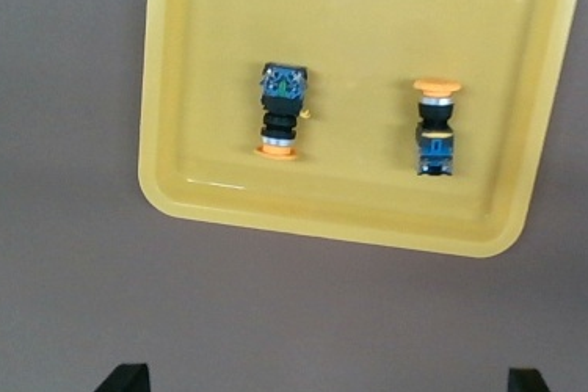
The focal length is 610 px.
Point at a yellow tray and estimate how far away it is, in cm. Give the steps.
Pixel: (369, 2)
Edges: (146, 45), (548, 110)
Apparent size = sqrt((548 - 146)^2 + (110 - 45)^2) = 407 px
Real size ≈ 32.9 cm
Depth = focal length * real size / apparent size = 610 * 32.9 / 407 = 49.3 cm
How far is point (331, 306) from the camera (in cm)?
57.4
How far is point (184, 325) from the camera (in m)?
0.576
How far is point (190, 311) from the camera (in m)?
0.572
